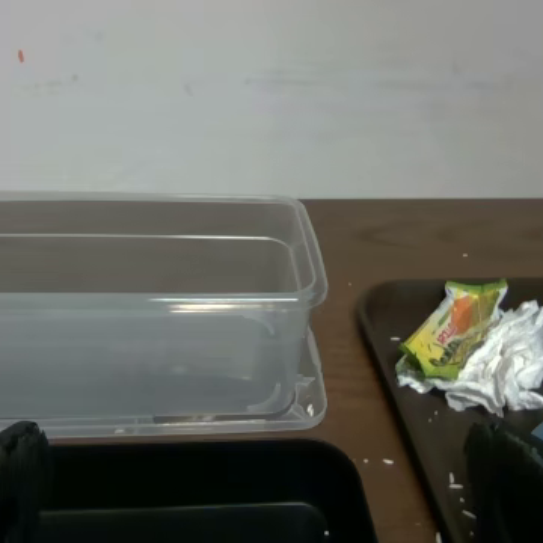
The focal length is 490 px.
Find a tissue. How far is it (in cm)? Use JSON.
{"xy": [509, 362], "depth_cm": 32.5}
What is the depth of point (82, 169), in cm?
57.5
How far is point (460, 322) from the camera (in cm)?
36.3
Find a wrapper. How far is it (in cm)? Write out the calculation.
Location: (456, 323)
Edges: (435, 309), (479, 340)
Apparent size = √((479 - 435)² + (340 - 309)²) = 54 px
True size ≈ 3.8 cm
Depth = focal length · true size / apparent size = 490 · 3.8 / 54 = 34.5 cm
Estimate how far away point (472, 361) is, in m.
0.326
